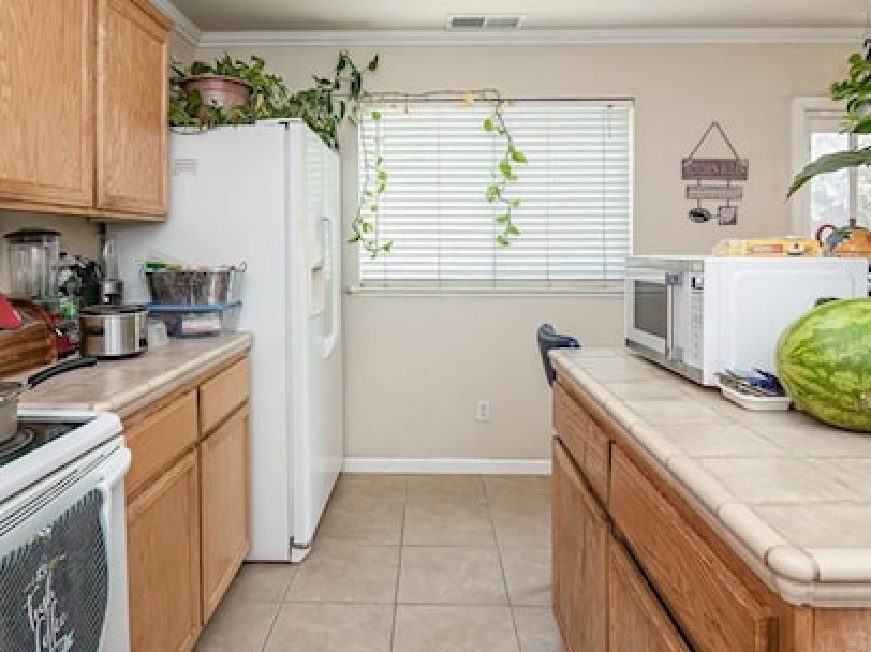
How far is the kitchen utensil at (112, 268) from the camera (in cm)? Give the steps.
Opposite edges: (108, 232), (109, 304)
Physical size ≈ 29.2 cm
Size in pixels = sqrt((109 - 108)^2 + (304 - 232)^2) = 72 px
Focal length ≈ 610 px
Distance from the camera = focal length * physical size / size in pixels = 610 * 29.2 / 72 = 247.4 cm
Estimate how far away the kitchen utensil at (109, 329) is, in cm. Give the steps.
Opposite edges: (79, 331), (147, 331)
Physical size ≈ 21.7 cm
Size in pixels = 147 - 79 = 68 px
Distance from the camera = focal length * physical size / size in pixels = 610 * 21.7 / 68 = 194.7 cm
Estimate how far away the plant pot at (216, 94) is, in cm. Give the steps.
Opposite edges: (183, 87), (249, 95)
Physical size ≈ 28.8 cm
Size in pixels = sqrt((249 - 183)^2 + (95 - 87)^2) = 66 px
Distance from the camera = focal length * physical size / size in pixels = 610 * 28.8 / 66 = 266.2 cm
